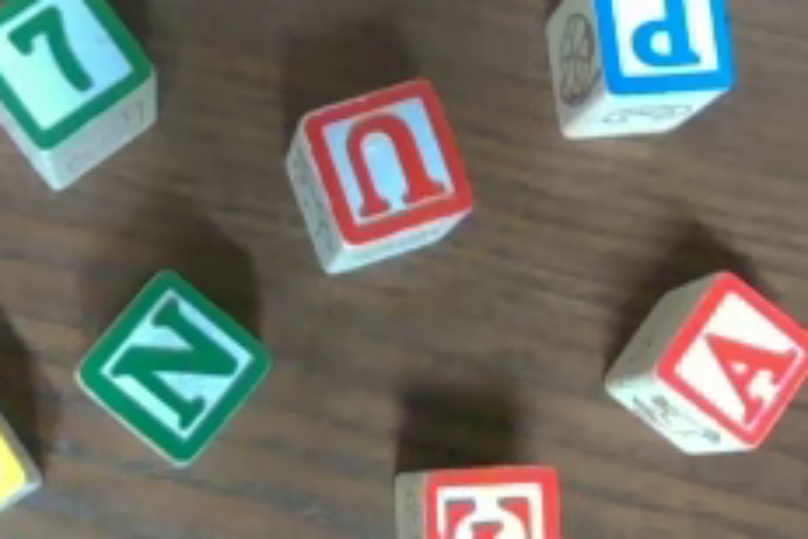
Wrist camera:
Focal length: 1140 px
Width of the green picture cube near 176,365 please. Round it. 3 centimetres
